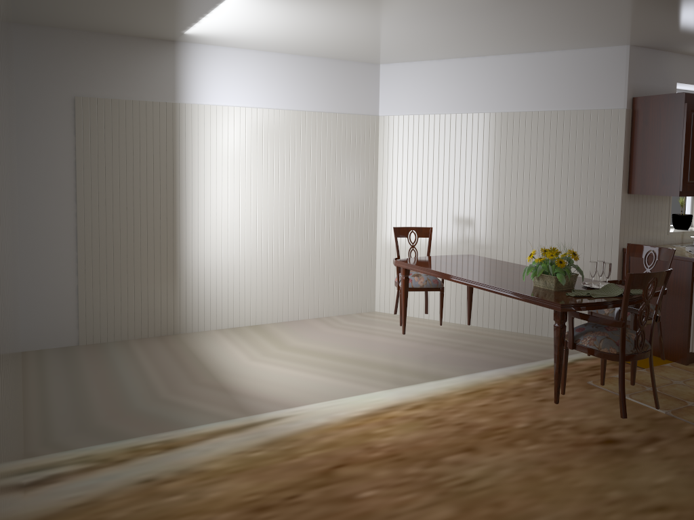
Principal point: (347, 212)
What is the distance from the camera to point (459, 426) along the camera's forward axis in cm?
337

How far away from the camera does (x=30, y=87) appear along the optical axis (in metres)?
4.45

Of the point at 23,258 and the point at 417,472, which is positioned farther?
the point at 23,258

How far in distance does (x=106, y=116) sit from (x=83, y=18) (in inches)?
31.0

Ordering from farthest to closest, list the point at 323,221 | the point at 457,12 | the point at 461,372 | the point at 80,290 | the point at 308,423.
1. the point at 323,221
2. the point at 80,290
3. the point at 461,372
4. the point at 457,12
5. the point at 308,423

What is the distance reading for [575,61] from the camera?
4980 mm

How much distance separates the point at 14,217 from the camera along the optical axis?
5.28 feet

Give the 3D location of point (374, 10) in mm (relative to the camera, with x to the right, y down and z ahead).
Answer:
(176, -1297, 3850)

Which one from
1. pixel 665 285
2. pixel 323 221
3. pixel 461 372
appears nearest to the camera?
pixel 665 285

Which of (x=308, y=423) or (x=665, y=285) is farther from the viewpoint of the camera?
(x=308, y=423)

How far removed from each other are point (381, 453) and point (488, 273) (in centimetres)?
144

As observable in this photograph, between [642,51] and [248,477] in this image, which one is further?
[642,51]

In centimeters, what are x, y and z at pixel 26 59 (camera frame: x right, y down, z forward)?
(-237, -112, 442)

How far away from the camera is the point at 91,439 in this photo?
3.13 metres

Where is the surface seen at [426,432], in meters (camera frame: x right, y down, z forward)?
(0.44, 1.21, 3.28)

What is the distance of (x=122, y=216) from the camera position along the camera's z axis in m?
4.81

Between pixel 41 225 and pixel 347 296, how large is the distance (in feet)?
9.08

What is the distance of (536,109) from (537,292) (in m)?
2.33

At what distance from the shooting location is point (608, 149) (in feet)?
16.0

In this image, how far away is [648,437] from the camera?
3.26 meters

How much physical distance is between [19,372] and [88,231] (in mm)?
2893

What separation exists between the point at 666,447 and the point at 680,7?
2.57 metres

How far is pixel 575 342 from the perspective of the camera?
10.6 feet
